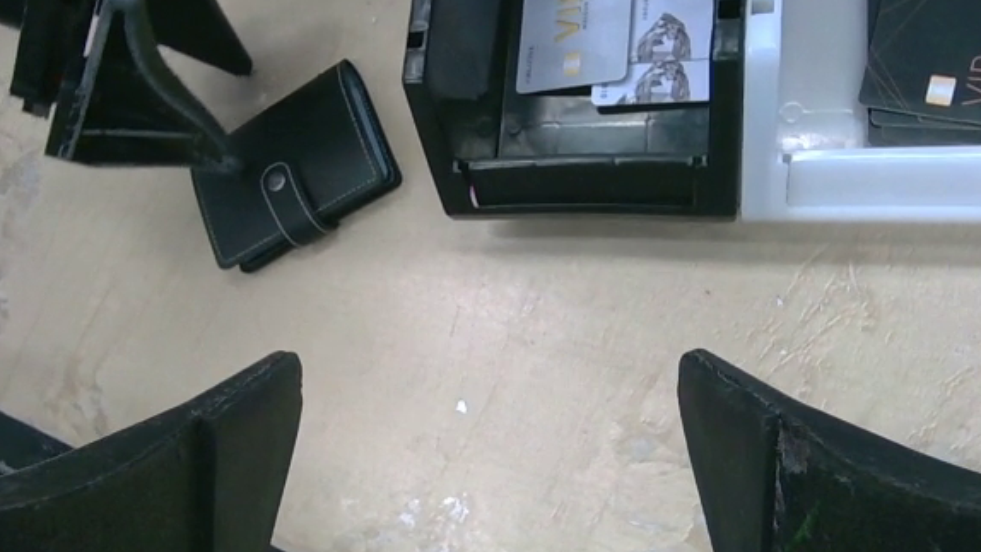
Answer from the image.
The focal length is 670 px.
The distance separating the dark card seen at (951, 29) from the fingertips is 9.3 in.
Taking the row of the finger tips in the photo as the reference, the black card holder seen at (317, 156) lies above it.
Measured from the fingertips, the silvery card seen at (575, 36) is 8.2 in away.
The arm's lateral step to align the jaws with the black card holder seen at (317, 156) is 3.4 in to the left.
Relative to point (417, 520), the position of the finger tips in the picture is higher.
